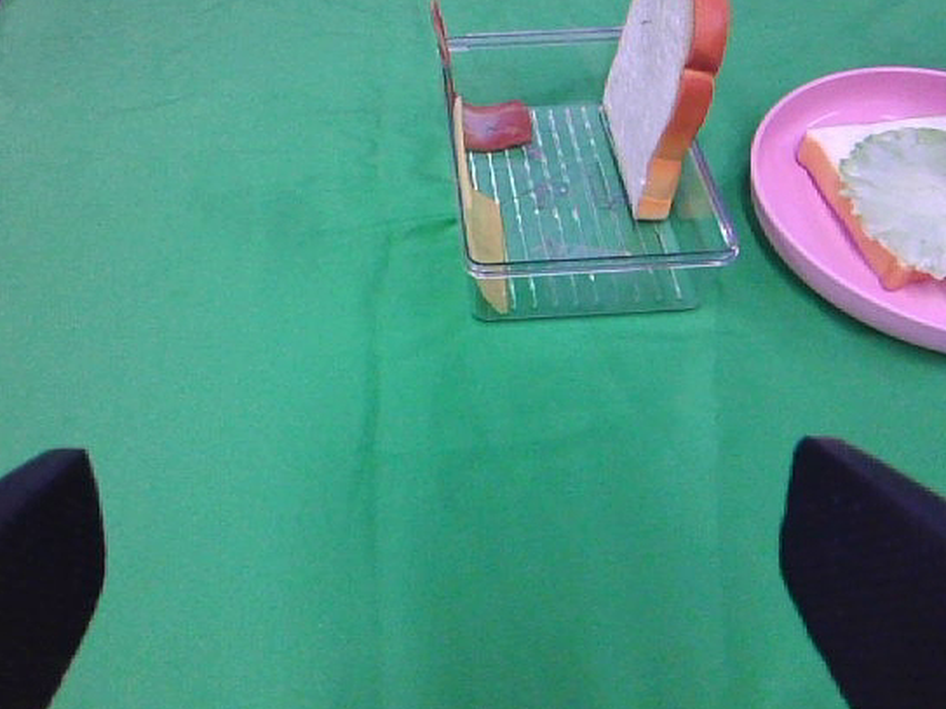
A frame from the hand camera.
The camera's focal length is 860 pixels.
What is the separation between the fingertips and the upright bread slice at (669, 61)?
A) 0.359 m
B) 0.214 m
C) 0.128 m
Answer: A
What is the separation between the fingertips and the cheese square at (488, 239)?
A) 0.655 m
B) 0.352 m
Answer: B
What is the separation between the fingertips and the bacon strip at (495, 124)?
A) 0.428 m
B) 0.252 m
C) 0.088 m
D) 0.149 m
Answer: A
